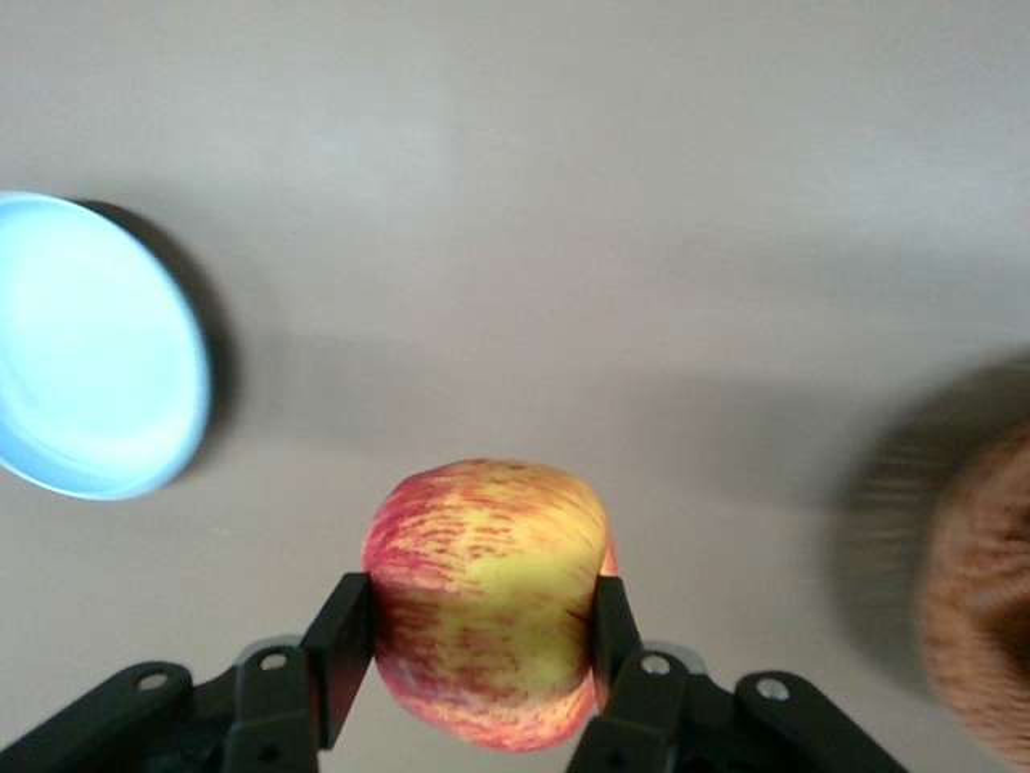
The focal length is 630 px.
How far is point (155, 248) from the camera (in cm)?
38.9
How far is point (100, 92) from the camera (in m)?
0.366
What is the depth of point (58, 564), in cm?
47.1
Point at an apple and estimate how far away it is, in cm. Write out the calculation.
Pixel: (486, 622)
Opposite edges: (462, 738), (502, 460)
Apparent size = √((502 − 462)² + (738 − 460)²) = 281 px
Actual size ≈ 6.2 cm
Depth = focal length × actual size ÷ apparent size = 630 × 6.2 ÷ 281 = 13.9 cm
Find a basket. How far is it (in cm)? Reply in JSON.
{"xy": [982, 619], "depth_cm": 35.0}
